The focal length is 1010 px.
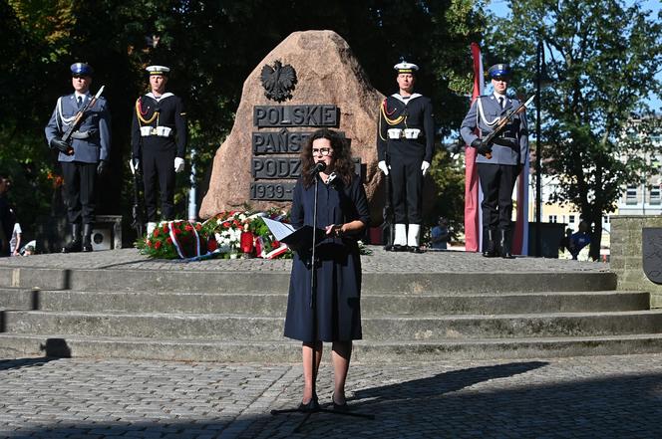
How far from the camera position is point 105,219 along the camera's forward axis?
15.4 metres

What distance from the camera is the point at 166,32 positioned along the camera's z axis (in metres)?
24.3

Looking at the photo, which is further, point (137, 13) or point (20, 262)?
point (137, 13)

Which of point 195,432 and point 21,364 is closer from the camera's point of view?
point 195,432

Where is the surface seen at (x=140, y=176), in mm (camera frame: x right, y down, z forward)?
(-2837, -637, 14984)

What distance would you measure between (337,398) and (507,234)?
21.5 feet

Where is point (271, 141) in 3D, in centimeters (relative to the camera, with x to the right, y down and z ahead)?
(-89, -116, 1505)

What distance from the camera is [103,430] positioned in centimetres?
643

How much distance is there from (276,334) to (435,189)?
27.4 feet

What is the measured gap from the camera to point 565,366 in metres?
9.22

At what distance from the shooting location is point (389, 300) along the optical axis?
1027 centimetres

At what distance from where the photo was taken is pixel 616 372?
8.84m

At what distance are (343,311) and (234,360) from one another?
2.60 m

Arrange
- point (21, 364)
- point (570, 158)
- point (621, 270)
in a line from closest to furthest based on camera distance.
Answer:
1. point (21, 364)
2. point (621, 270)
3. point (570, 158)

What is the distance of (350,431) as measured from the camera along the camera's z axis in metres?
6.44

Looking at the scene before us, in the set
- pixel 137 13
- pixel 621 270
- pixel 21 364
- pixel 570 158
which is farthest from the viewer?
pixel 570 158

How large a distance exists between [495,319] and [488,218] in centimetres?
322

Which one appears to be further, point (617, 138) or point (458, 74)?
point (617, 138)

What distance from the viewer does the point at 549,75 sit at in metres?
39.5

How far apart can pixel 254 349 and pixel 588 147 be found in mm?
30065

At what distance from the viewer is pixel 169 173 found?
1383 centimetres

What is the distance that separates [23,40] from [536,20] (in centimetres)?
2185

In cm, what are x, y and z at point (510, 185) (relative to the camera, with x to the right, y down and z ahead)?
(234, -44, 1313)
